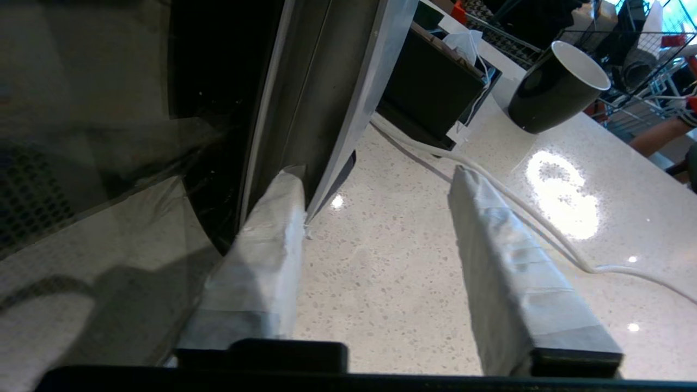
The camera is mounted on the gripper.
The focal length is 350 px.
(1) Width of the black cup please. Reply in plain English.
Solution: That'd be about 0.086 meters.
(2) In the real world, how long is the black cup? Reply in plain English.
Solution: Maybe 0.132 meters.
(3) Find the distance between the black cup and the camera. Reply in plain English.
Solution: Roughly 0.439 meters from the viewpoint.
